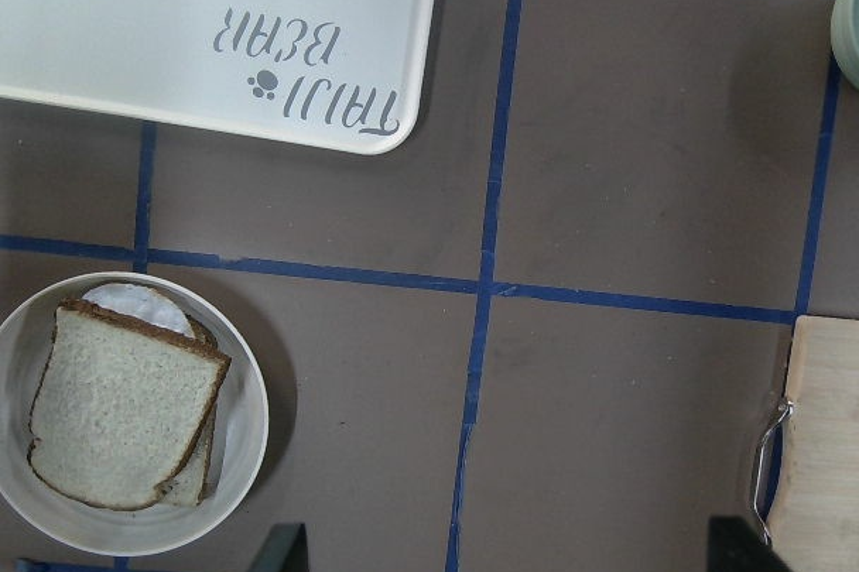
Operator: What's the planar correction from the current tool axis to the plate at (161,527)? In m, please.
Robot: 0.223 to the left, then 0.140 down
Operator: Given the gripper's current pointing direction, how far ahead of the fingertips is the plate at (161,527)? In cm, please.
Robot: 29.6
